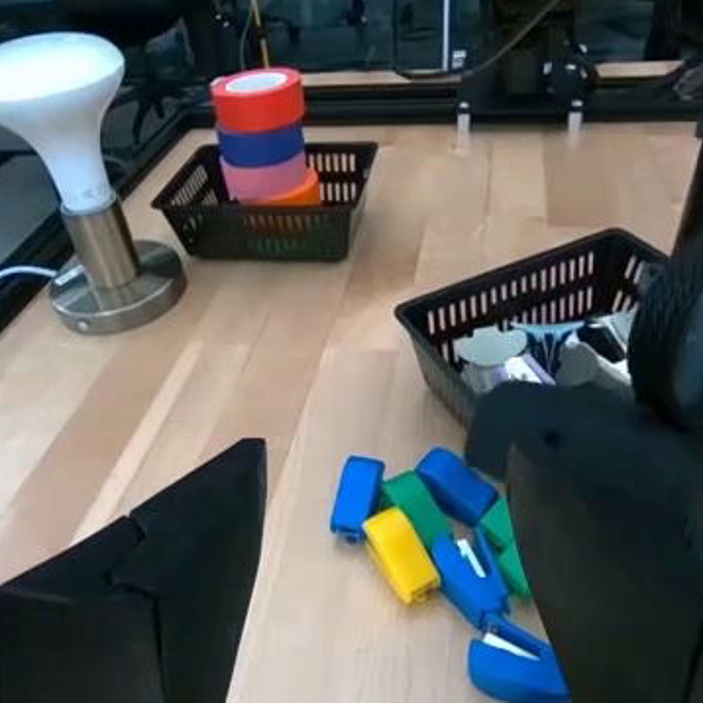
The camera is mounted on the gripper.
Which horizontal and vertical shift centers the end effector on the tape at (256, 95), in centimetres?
5.8 cm to the left; 7.5 cm up
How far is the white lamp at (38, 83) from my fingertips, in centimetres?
34.5 cm
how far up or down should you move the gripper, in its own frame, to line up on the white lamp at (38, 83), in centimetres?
7.9 cm up
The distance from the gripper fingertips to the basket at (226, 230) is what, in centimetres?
39.4 cm
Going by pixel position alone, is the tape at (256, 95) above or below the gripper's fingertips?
above
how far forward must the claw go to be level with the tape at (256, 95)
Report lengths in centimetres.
35.8 cm
